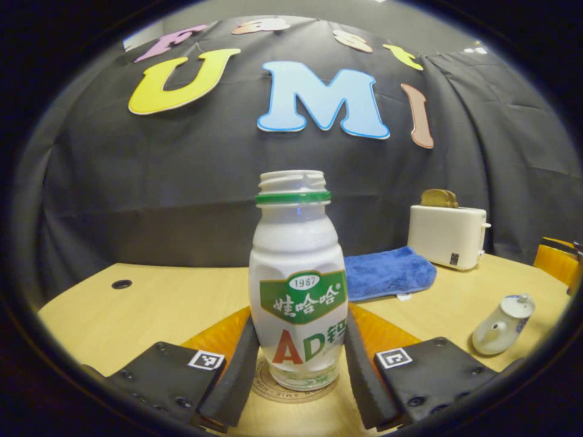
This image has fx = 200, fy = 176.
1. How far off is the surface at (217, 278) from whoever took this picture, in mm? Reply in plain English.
The range from the camera to the surface at (217, 278) is 384mm.
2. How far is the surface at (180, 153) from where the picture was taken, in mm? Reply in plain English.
The estimated depth of the surface at (180, 153) from the camera is 376mm.
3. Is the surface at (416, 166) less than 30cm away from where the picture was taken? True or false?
False.
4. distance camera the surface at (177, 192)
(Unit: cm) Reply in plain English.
The camera is separated from the surface at (177, 192) by 39.4cm.
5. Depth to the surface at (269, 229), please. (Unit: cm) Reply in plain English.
From the lens, the surface at (269, 229) is about 8.7cm away.
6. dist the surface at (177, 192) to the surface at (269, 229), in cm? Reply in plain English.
distance from the surface at (177, 192) to the surface at (269, 229) is roughly 40.8cm
